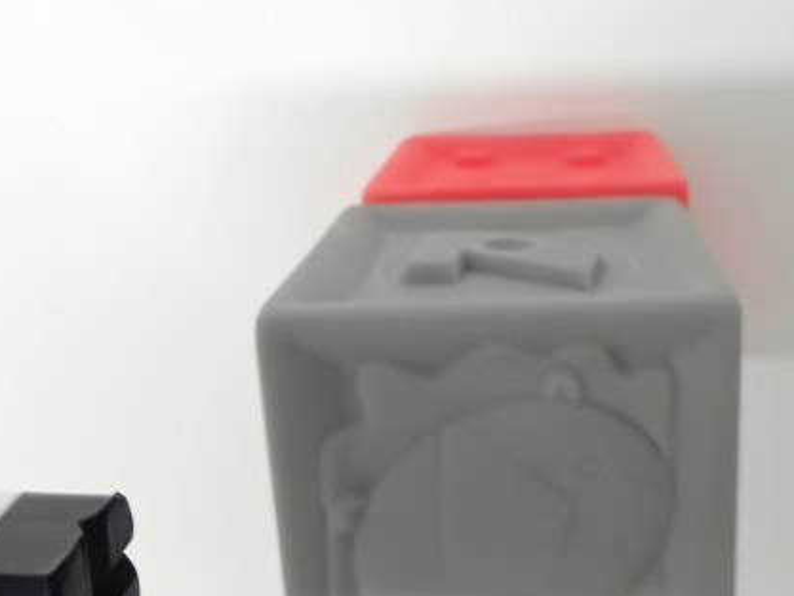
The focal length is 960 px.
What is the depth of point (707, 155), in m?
0.21
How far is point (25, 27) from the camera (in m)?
0.20
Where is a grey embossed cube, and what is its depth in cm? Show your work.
Pixel: (503, 377)
Edges: (273, 464), (735, 451)
Apparent size = sqrt((735 - 273)^2 + (464 - 451)^2) = 462 px
True size: about 5.5 cm
Depth = focal length * true size / apparent size = 960 * 5.5 / 462 = 11.4 cm
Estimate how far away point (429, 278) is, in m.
0.13
